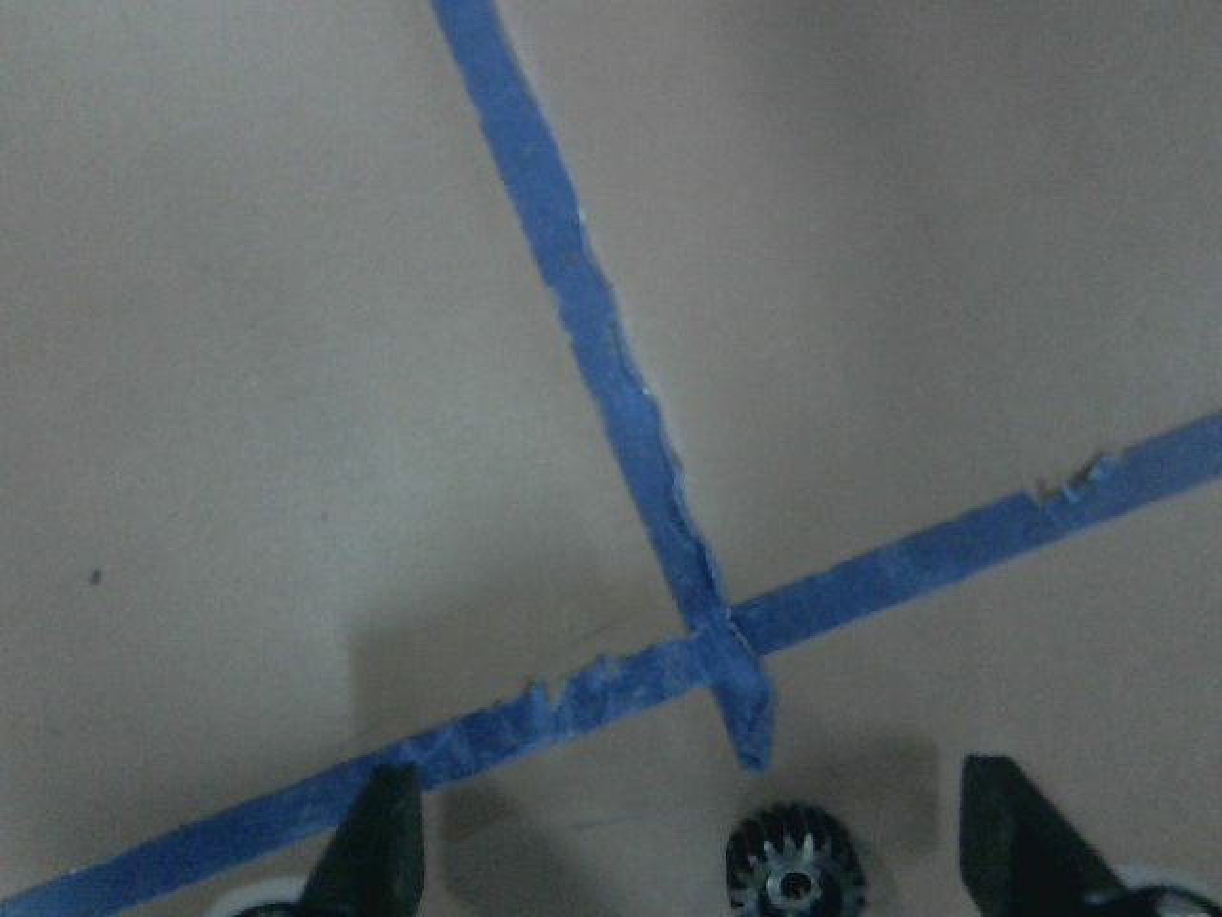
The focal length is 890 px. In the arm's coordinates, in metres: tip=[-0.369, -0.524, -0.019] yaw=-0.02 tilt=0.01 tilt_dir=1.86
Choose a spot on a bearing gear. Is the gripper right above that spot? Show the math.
Bearing gear: pixel (793, 870)
Going straight down, the gripper lands at: (684, 779)
Offset right in the image: about 0.016 m
Offset up in the image: about -0.009 m
Image right, in the arm's axes = (cos(yaw), sin(yaw)) = (cos(-0.02), sin(-0.02)) = (1.000, -0.020)
Image up, in the arm's axes = (-sin(yaw), cos(yaw)) = (0.020, 1.000)
Move = offset right * image right + offset up * image up = 0.016 * (1.000, -0.020) + (-0.009) * (0.020, 1.000) = (0.016, -0.009) m
Target = tip + move = (-0.369, -0.524) + (0.016, -0.009) = (-0.353, -0.533) m
Length of the move = sqrt(0.016^2 + (-0.009)^2) = 0.018 m
Lined up (within 0.02 m)? 0.018 < 0.02, so yes
